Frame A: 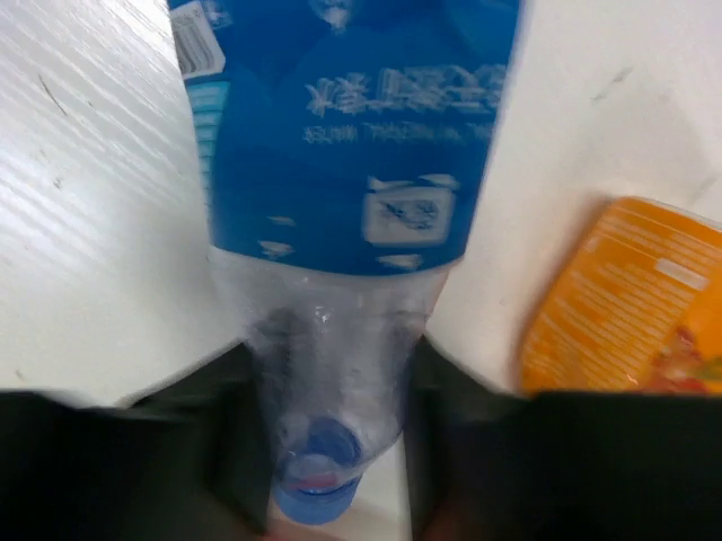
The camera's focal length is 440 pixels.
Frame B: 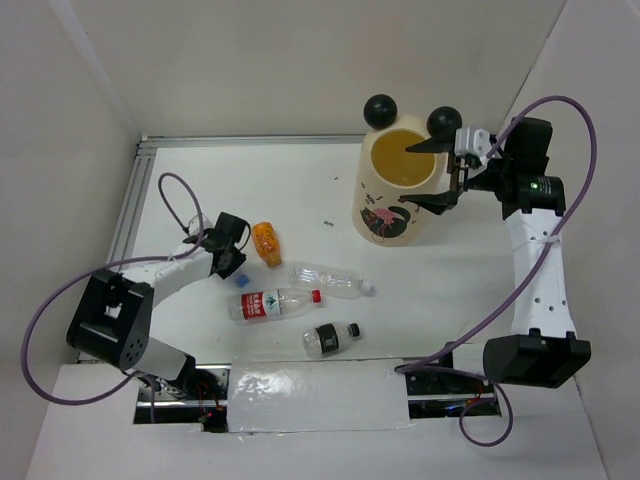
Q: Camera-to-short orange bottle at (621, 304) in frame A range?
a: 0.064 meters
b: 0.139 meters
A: b
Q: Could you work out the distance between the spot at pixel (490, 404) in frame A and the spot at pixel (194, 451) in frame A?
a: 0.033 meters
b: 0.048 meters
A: b
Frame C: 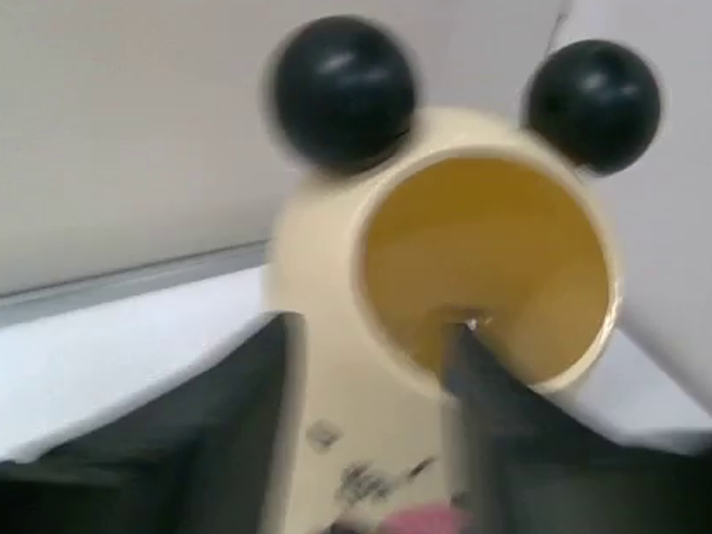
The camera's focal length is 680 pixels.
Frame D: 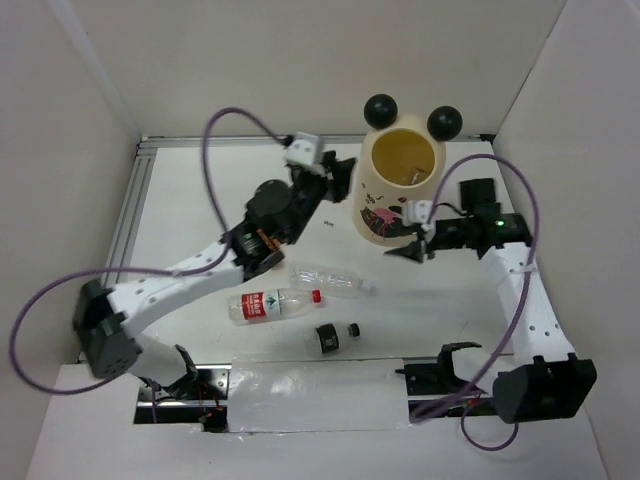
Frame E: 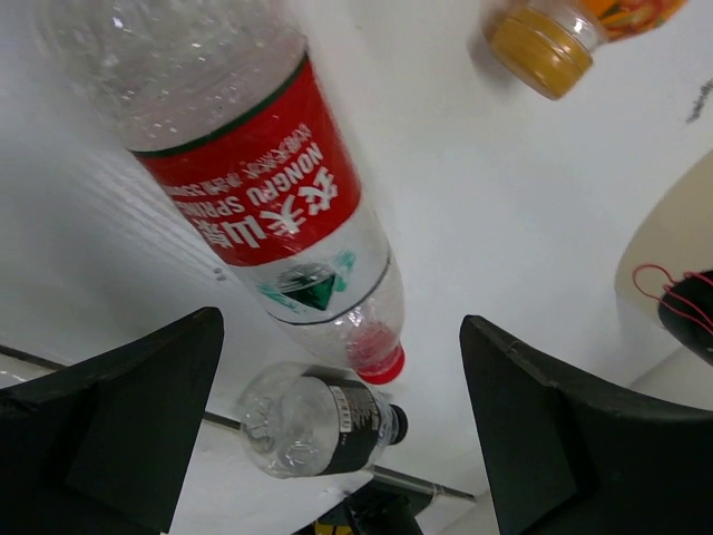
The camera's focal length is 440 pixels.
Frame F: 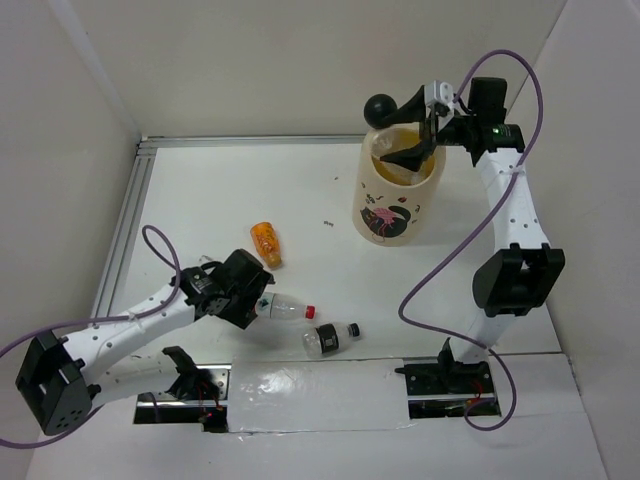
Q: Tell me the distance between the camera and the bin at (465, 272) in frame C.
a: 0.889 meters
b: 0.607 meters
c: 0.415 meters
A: c
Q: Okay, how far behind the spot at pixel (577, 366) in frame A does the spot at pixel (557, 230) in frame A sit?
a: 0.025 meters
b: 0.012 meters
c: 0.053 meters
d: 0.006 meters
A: a
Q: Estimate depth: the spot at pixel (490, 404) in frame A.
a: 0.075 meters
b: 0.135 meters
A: a
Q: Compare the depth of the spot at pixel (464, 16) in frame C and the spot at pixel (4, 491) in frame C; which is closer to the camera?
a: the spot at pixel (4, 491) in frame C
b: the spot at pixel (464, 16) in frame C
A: a
